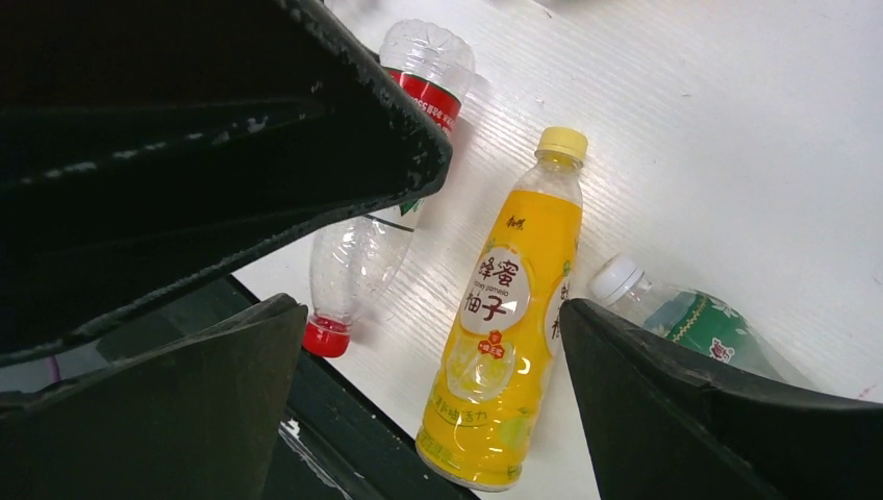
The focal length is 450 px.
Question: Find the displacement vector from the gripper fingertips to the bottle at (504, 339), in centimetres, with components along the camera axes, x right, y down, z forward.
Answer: (4.0, 3.3, 10.3)

